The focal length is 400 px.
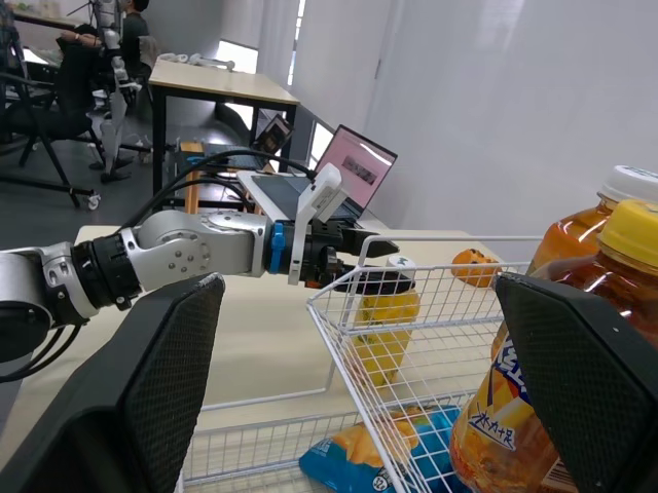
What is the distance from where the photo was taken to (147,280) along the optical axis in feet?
1.115

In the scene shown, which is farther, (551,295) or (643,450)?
(551,295)

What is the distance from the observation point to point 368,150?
1.206 meters

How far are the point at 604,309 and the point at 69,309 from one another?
1.214ft

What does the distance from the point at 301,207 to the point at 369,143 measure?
897mm

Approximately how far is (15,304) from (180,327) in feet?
0.961

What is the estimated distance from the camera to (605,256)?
16.9 cm

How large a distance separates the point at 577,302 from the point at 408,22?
53.83 inches

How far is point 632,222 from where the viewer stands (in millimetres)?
155

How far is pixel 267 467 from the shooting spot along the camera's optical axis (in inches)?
14.29

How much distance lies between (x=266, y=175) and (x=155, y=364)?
1307 millimetres

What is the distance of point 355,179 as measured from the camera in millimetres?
1195

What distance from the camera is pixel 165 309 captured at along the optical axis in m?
0.073

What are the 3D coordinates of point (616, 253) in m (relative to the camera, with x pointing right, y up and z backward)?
(0.115, -0.001, -0.161)

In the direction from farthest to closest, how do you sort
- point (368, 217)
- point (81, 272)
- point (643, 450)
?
1. point (368, 217)
2. point (81, 272)
3. point (643, 450)

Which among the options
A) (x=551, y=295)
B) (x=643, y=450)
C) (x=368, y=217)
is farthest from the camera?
(x=368, y=217)

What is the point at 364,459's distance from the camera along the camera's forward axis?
32.0 cm

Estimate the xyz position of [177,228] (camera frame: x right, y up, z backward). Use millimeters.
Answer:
(-132, 19, -343)

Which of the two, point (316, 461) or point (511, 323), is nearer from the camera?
point (511, 323)

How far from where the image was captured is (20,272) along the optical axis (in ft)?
1.005

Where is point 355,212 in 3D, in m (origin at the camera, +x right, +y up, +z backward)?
(0.066, 0.109, -1.128)

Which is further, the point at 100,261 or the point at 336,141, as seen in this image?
the point at 336,141

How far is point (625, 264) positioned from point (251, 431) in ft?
1.132
